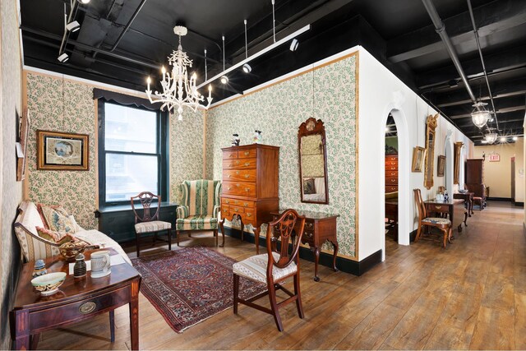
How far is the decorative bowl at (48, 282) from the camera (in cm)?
151.1
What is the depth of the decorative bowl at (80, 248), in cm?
208.8
